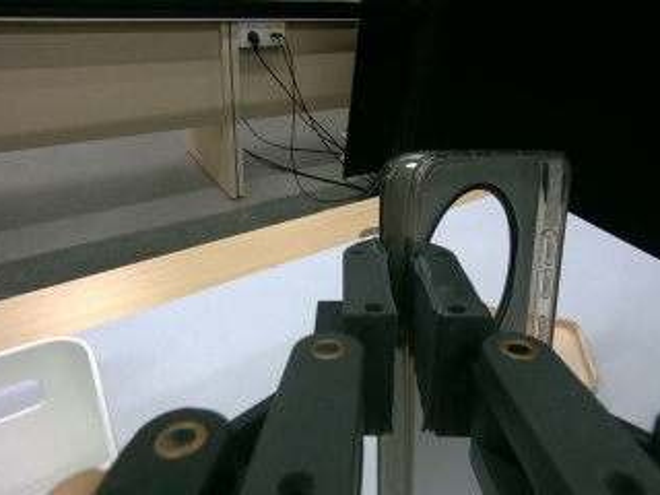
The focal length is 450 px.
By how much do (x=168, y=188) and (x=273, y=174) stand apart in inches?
17.90

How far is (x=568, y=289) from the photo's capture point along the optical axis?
0.45m

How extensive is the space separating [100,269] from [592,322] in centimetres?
146.0

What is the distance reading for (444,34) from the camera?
1.31 metres

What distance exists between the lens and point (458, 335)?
0.247ft

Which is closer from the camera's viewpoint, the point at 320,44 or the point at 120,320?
the point at 120,320

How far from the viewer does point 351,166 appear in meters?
1.68

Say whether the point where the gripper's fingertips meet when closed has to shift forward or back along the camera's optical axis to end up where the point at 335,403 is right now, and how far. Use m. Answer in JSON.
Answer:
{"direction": "back", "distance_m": 0.054}

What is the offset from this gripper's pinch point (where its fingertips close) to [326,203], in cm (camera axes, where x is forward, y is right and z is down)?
(176.9, -2.6, -19.3)

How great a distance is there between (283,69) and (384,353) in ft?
5.57

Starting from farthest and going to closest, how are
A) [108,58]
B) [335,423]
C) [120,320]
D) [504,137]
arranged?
[108,58]
[504,137]
[120,320]
[335,423]

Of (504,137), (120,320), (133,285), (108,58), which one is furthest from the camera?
(108,58)

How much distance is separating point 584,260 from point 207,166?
1.77 meters

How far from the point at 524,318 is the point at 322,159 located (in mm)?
2124

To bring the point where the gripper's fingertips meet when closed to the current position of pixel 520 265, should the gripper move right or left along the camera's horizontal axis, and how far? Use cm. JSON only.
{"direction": "right", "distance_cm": 4.0}

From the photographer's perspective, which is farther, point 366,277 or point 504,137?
point 504,137

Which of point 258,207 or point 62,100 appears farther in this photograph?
point 258,207

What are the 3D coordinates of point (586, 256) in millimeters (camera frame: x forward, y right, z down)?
(499, 298, 11)

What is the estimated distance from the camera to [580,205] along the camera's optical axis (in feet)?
3.61

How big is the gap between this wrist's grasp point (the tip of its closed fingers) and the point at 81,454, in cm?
25.9

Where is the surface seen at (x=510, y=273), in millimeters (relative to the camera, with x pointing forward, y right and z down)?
(136, 56, 8)

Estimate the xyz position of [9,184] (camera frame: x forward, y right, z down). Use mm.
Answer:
(1889, -1296, -255)

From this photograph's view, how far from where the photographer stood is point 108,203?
1.81 m

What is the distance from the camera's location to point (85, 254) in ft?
5.05

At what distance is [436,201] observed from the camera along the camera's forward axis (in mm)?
108

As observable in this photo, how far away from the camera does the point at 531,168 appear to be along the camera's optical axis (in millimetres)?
115

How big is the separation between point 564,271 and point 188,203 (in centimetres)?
160.5
